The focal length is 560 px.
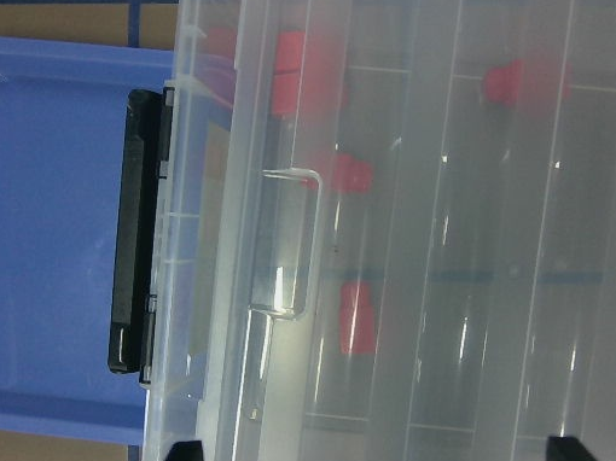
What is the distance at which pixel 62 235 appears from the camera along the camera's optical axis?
19.78 inches

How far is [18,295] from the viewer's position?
0.506m

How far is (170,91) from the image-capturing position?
0.331m

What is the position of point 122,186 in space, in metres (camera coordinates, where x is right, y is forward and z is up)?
(-0.114, 0.351, 0.027)

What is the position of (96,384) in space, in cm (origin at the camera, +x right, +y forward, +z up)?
(-18.9, 50.1, -13.7)

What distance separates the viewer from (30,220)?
50.4cm

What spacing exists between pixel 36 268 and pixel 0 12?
8.91 inches

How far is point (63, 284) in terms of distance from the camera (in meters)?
0.503

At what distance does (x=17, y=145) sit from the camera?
1.654ft

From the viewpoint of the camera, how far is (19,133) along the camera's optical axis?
504 millimetres

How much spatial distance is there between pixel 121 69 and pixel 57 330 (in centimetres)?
23.5

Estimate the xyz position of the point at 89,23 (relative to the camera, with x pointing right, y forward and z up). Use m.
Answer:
(-0.189, 0.499, 0.180)

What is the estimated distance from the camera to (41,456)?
1.659ft

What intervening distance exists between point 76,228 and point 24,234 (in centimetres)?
4.7

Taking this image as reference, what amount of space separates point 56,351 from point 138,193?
238mm

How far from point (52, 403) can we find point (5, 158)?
0.220 m

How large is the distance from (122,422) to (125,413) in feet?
0.038

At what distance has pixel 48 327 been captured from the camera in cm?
50.4
